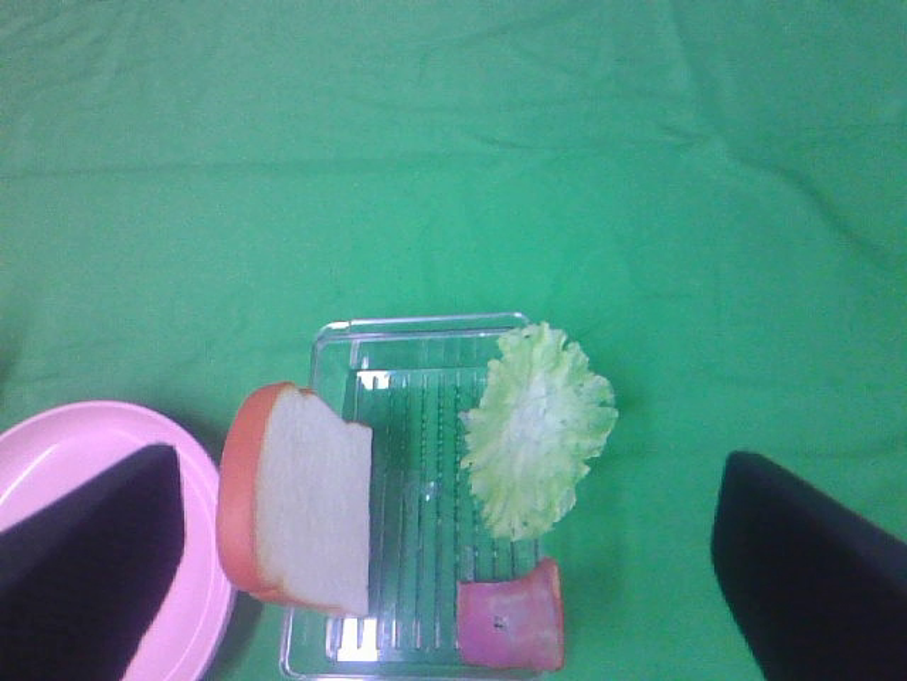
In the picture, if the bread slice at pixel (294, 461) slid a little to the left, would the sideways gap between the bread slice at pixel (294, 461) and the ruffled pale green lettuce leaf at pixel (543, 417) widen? yes
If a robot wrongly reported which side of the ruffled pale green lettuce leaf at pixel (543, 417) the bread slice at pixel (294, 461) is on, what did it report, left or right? right
